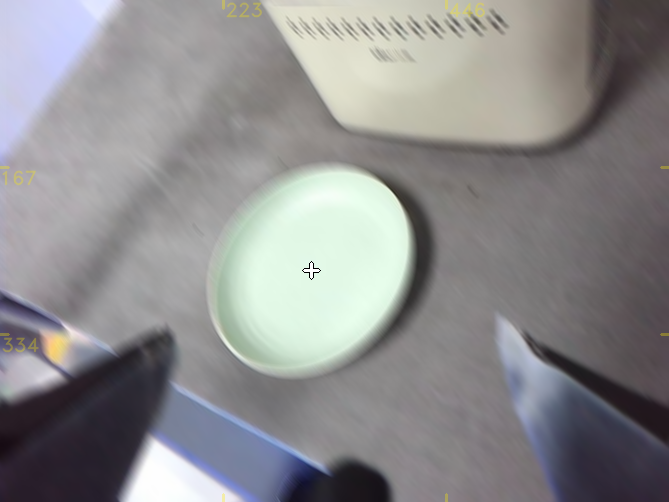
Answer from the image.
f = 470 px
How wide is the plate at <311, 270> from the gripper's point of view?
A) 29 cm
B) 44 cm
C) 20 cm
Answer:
C
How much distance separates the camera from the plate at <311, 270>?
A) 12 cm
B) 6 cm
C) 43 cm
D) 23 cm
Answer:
C
